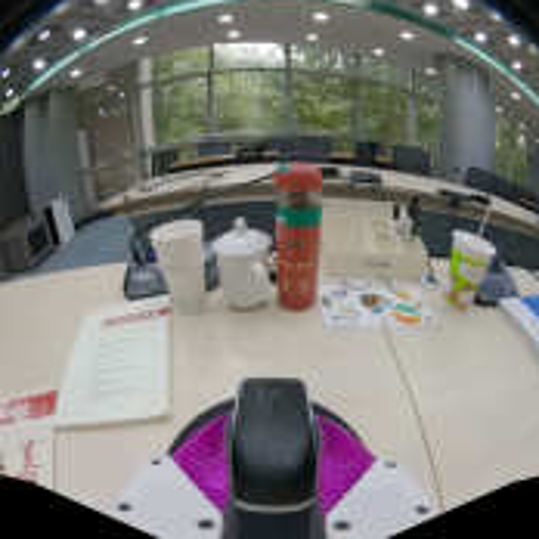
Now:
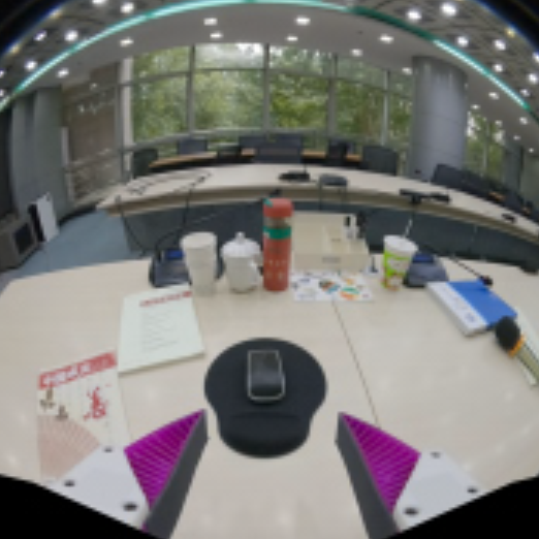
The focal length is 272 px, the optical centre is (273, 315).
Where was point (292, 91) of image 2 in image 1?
[317, 97]
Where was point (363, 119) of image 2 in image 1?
[389, 125]
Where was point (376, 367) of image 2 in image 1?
[453, 443]
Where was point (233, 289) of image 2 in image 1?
[232, 305]
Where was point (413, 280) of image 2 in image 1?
[484, 295]
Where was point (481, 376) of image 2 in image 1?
out of view
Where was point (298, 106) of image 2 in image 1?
[324, 113]
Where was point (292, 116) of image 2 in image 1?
[318, 122]
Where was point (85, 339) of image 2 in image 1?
[34, 366]
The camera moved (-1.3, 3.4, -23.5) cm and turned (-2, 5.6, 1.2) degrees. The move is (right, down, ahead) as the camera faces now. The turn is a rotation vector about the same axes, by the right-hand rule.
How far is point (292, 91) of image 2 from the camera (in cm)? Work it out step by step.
In image 1: (317, 97)
Lens distortion: too large to triangulate
Depth ≈ 363.8 cm
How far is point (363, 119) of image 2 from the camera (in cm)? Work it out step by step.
In image 1: (389, 125)
Lens distortion: too large to triangulate
Depth ≈ 394.0 cm
